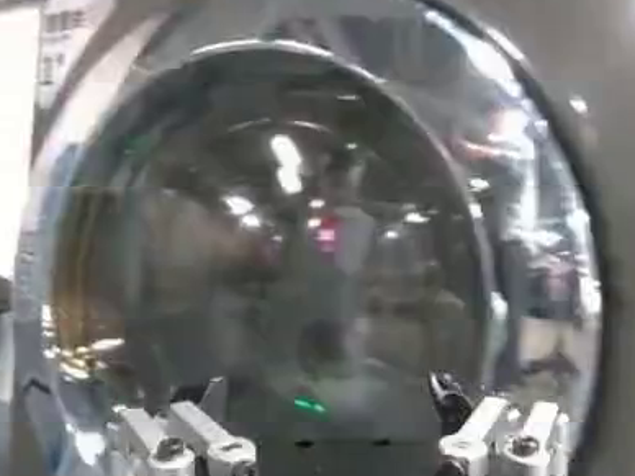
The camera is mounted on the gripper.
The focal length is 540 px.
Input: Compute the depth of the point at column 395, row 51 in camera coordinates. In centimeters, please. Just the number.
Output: 41.0
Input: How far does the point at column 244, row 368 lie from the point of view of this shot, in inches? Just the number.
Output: 20.3
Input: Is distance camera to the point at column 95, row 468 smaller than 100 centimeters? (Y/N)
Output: Y.
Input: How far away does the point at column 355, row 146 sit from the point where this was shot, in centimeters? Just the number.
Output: 46.0
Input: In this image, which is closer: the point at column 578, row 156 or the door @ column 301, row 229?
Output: point at column 578, row 156
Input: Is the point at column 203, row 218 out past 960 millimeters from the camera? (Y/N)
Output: N.
